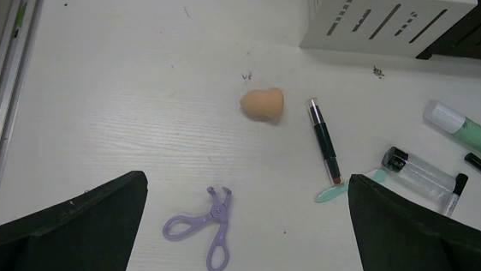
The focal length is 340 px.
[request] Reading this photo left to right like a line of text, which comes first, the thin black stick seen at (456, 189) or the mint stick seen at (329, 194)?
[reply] the mint stick
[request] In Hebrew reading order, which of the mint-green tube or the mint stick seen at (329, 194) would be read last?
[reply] the mint stick
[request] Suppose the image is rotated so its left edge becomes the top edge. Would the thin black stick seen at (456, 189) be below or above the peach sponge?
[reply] below
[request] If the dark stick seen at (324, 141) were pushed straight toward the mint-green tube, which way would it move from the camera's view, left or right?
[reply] right
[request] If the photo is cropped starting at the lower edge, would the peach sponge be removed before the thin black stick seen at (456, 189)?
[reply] no
